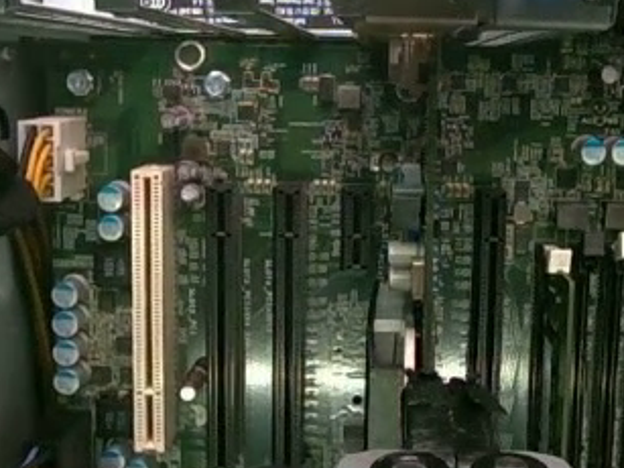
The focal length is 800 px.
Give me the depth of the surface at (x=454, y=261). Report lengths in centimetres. Roughly 24.9 cm.
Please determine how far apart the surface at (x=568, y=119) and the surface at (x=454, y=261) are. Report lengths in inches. It comes to 2.2 in.
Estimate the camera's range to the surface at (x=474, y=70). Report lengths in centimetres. It's 23.7 cm away.
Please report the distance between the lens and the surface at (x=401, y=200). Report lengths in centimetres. Its depth is about 18.6 cm.
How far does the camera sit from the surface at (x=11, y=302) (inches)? Looks like 10.0 in.
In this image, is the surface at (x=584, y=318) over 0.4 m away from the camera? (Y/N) N
